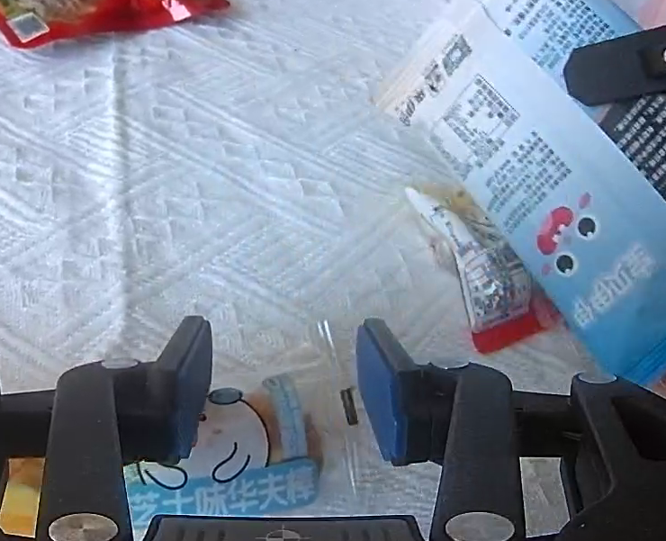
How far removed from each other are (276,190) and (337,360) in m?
0.079

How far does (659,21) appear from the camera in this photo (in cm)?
48.4

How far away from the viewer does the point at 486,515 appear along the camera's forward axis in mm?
70

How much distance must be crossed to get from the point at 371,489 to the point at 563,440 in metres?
0.105

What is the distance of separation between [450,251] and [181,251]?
10.5 cm

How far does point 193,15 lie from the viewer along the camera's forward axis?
33.5 centimetres

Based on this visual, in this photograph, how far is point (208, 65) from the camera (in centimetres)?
30.9

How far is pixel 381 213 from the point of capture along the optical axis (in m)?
0.272

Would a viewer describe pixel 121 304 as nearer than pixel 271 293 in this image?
Yes

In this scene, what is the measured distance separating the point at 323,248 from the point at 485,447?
17.2cm

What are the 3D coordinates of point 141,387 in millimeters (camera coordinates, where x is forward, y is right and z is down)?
(102, -29, 19)

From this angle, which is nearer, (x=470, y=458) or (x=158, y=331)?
(x=470, y=458)

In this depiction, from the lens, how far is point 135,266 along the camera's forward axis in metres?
0.220

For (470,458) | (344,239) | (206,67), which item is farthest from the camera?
(206,67)

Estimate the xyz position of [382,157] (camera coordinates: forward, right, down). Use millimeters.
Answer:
(297, 22, -50)

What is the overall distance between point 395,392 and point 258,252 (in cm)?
13.8

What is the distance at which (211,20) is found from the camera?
0.337m

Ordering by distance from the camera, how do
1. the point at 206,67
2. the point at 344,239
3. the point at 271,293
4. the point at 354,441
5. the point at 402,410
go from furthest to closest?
1. the point at 206,67
2. the point at 344,239
3. the point at 271,293
4. the point at 354,441
5. the point at 402,410

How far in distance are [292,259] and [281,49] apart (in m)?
0.145

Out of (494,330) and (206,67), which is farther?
(206,67)

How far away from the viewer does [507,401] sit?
0.095 m

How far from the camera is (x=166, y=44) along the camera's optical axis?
312 millimetres

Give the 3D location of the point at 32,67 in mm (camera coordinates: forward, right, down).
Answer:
(275, -136, -90)
